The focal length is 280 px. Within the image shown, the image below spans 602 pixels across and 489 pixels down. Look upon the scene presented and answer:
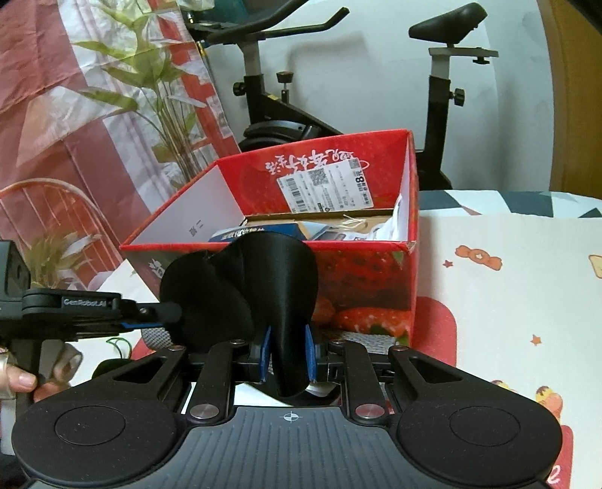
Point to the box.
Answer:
[338,229]

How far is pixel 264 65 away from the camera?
100.1 cm

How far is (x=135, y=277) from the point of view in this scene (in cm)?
50.2

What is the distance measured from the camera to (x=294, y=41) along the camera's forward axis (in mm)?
878

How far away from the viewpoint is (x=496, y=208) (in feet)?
1.093

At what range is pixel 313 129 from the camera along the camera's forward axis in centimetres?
84.9

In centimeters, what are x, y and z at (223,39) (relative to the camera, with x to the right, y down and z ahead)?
(-16.6, -58.1, 54.4)

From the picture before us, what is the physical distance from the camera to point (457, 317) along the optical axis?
0.772ft

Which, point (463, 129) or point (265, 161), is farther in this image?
point (463, 129)

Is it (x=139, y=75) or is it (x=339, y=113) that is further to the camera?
(x=339, y=113)

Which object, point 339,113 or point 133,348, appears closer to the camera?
point 133,348

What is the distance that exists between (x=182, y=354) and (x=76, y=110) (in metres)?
0.639

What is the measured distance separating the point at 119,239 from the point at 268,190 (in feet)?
1.268

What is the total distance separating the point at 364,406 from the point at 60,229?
61.1 cm

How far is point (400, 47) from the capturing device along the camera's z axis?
0.739 metres

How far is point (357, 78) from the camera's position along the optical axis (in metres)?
0.897

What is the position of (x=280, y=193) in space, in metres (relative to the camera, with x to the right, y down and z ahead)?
(-0.012, -0.109, 0.432)

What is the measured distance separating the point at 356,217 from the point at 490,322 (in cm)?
24.5
